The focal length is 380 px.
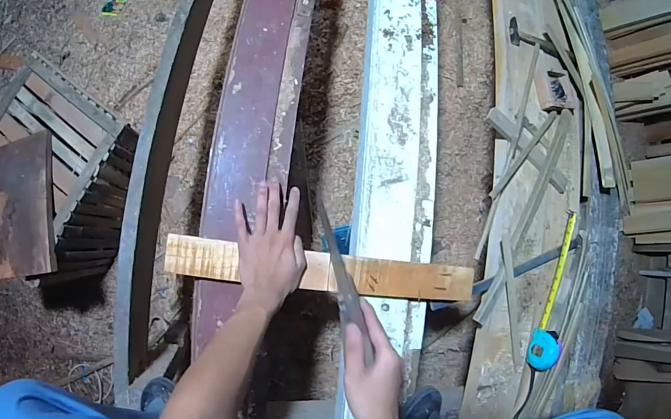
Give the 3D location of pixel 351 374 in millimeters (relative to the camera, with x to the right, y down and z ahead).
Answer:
(18, 178, 384)

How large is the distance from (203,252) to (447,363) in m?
1.001

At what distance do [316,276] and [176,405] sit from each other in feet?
1.062

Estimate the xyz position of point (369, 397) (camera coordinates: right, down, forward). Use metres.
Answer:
(0.037, 0.199, 0.369)

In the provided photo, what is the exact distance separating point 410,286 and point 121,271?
18.95 inches

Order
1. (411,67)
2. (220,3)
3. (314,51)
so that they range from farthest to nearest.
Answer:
(220,3), (314,51), (411,67)

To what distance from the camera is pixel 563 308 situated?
705mm

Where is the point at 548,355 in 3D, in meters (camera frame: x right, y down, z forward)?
(0.425, 0.288, 0.629)

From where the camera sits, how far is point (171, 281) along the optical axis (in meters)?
1.065

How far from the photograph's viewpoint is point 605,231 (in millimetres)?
742

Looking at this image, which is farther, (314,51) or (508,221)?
(314,51)

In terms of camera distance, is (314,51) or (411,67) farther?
(314,51)

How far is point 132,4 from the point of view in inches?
42.91

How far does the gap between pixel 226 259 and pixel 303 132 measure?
60.0 centimetres

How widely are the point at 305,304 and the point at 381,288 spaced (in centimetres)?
48.8

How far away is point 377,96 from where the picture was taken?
0.635m

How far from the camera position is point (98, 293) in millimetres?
1039

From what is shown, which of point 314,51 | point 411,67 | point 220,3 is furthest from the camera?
point 220,3

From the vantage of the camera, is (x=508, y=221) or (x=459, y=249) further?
(x=459, y=249)

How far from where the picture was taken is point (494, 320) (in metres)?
0.668

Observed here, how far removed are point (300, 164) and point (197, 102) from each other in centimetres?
38.3

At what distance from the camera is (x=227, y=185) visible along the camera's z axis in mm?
563

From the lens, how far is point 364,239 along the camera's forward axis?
609 mm
